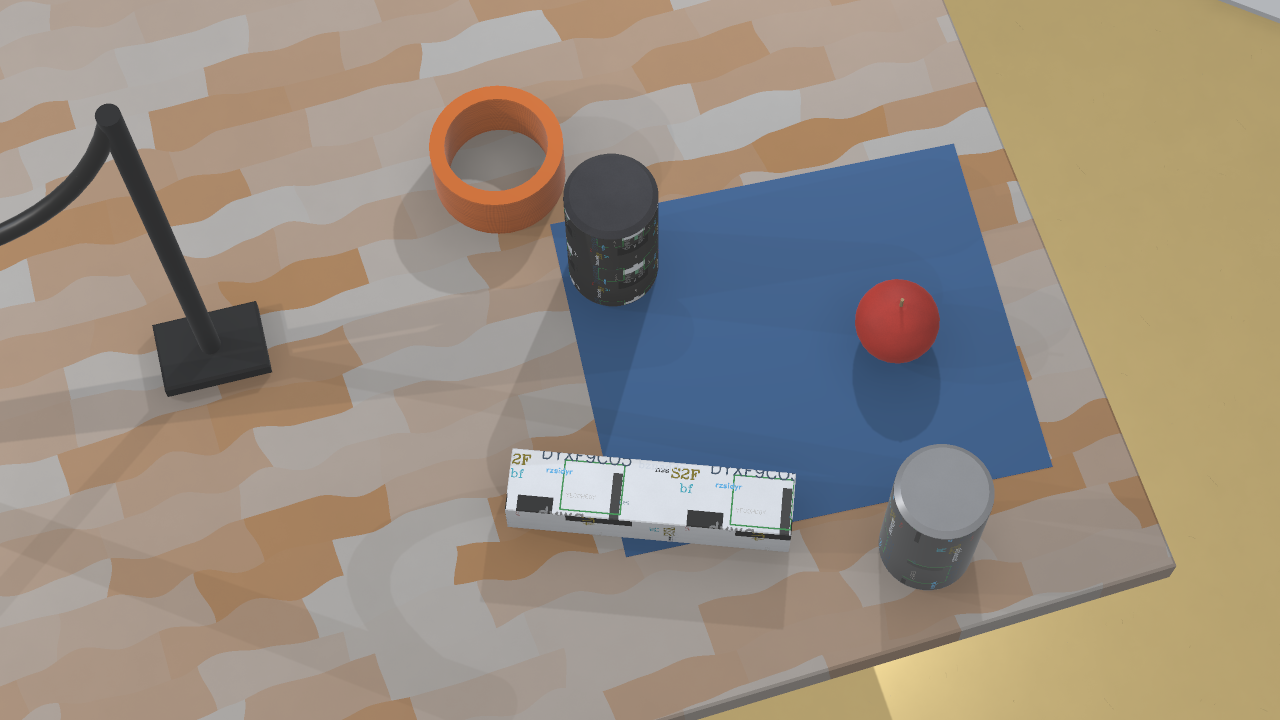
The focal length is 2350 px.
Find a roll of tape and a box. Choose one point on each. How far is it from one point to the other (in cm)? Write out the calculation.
Roll of tape: pixel (487, 117), depth ≈ 175.8 cm
Box: pixel (650, 500), depth ≈ 162.3 cm
Difference in the image plane ≈ 30.4 cm
Depth difference = 175.8 - 162.3 = 13.5 cm
Distance = sqrt(difference in the image plane^2 + depth difference^2) = sqrt(30.4^2 + 13.5^2) = 33.3 cm
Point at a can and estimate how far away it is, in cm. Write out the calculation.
Pixel: (612, 229)
Edge pixels: (566, 230), (658, 230)
Size in pixels = 658 - 566 = 92 px
Actual size ≈ 6.4 cm
Depth = focal length * actual size / size in pixels = 2350 * 6.4 / 92 = 163.5 cm
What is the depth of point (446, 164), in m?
1.713
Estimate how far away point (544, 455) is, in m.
1.636
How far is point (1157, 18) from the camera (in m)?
2.893
